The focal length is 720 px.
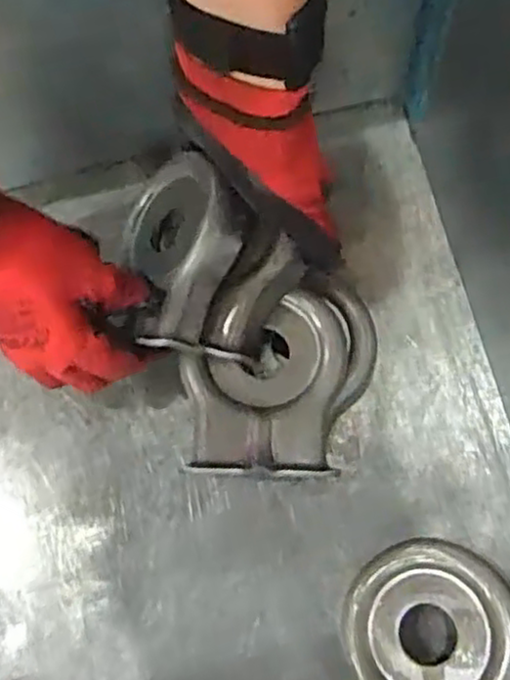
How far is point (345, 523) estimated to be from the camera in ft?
1.442

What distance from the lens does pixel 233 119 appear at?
0.326 metres

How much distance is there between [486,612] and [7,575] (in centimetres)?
28.1

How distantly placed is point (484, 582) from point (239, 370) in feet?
0.579

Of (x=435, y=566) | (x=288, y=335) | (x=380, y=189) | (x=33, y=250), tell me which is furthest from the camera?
(x=380, y=189)

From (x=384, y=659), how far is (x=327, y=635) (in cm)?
4.1

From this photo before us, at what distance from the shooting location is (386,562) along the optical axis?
1.327 feet

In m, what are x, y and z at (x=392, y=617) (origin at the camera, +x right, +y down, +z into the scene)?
(0.076, 0.154, 0.394)

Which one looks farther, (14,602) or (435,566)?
(14,602)

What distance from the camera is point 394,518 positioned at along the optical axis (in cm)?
43.9

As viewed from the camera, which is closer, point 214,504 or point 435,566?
point 435,566

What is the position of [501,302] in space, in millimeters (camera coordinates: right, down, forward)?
(143, -21, 412)

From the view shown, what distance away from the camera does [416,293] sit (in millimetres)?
477

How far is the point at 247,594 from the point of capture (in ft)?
1.417

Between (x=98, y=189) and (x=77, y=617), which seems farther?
(x=98, y=189)

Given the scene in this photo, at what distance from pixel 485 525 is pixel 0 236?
1.045 ft

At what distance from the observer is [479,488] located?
0.437 m

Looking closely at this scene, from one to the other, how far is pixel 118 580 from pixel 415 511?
0.186 metres

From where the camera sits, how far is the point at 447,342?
0.465m

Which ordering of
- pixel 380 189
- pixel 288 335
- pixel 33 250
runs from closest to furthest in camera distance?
pixel 33 250
pixel 288 335
pixel 380 189

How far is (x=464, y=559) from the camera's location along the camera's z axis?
385mm

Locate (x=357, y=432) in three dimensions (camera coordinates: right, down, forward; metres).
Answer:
(0.065, 0.059, 0.456)

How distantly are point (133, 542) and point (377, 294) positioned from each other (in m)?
0.225
